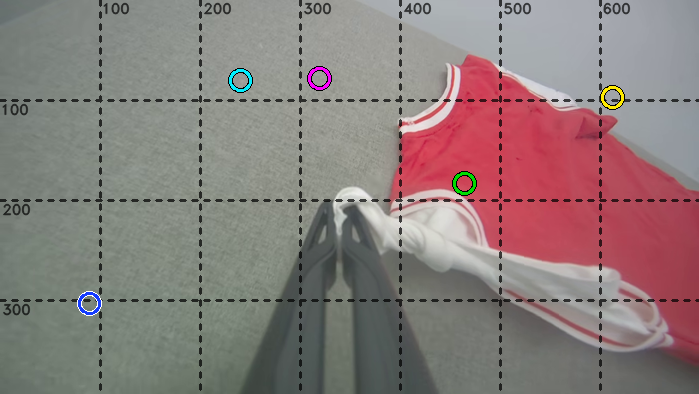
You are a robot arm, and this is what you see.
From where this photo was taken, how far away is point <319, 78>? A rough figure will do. 0.23 m
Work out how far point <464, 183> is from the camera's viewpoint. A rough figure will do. 0.20 m
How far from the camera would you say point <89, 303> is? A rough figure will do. 0.11 m
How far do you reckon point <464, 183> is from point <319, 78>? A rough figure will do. 0.15 m
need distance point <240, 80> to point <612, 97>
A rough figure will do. 0.74 m
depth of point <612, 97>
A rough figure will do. 0.54 m
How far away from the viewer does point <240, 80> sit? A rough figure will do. 0.20 m
